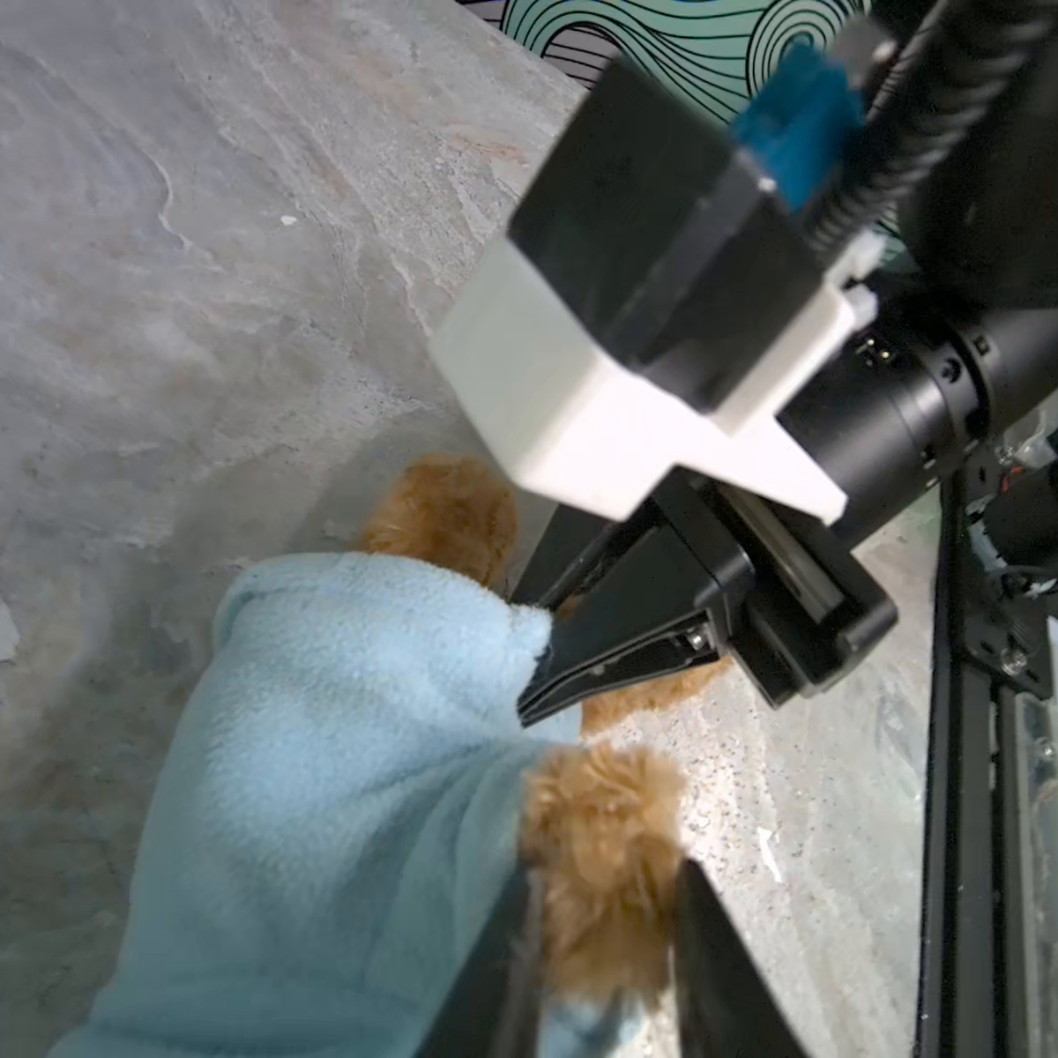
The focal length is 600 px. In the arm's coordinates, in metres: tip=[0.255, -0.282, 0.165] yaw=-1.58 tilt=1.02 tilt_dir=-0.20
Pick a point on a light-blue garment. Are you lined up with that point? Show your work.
Light-blue garment: pixel (339, 770)
Where the gripper would land, going straight down: (600, 888)
Offset right in the image ≈ -0.045 m
Offset up in the image ≈ 0.022 m
Image right, in the arm's axes = (cos(yaw), sin(yaw)) = (cos(-1.58), sin(-1.58)) = (-0.009, -1.000)
Image up, in the arm's axes = (-sin(yaw), cos(yaw)) = (1.000, -0.009)
Move = offset right * image right + offset up * image up = -0.045 * (-0.009, -1.000) + 0.022 * (1.000, -0.009) = (0.022, 0.045) m
New position = tip + move = (0.255, -0.282) + (0.022, 0.045) = (0.277, -0.237) m
Distance to move = sqrt(0.022^2 + 0.045^2) = 0.050 m
Lined up (within 0.02 m)? 0.050 >= 0.02, so no
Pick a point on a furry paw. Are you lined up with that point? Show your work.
Furry paw: pixel (601, 852)
Where the gripper would land, going straight down: (600, 888)
Offset right in the image ≈ -0.003 m
Offset up in the image ≈ 0.004 m
Image right, in the arm's axes = (cos(yaw), sin(yaw)) = (cos(-1.58), sin(-1.58)) = (-0.009, -1.000)
Image up, in the arm's axes = (-sin(yaw), cos(yaw)) = (1.000, -0.009)
Move = offset right * image right + offset up * image up = -0.003 * (-0.009, -1.000) + 0.004 * (1.000, -0.009) = (0.004, 0.003) m
New position = tip + move = (0.255, -0.282) + (0.004, 0.003) = (0.259, -0.279) m
Distance to move = sqrt(0.004^2 + 0.003^2) = 0.005 m
Lined up (within 0.02 m)? 0.005 < 0.02, so yes
